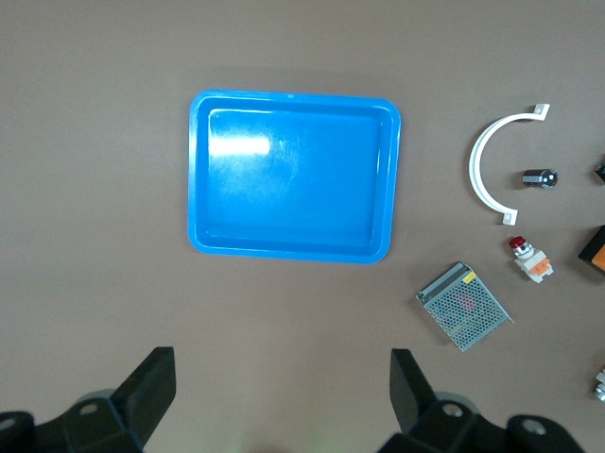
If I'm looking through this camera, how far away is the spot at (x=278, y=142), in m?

0.608 m.

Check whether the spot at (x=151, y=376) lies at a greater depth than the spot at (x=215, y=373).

No.

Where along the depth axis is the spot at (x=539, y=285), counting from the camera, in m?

0.640 m.

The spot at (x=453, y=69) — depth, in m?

0.587 m.

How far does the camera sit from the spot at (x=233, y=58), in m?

0.590 m.

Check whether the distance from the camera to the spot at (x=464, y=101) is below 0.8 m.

Yes.

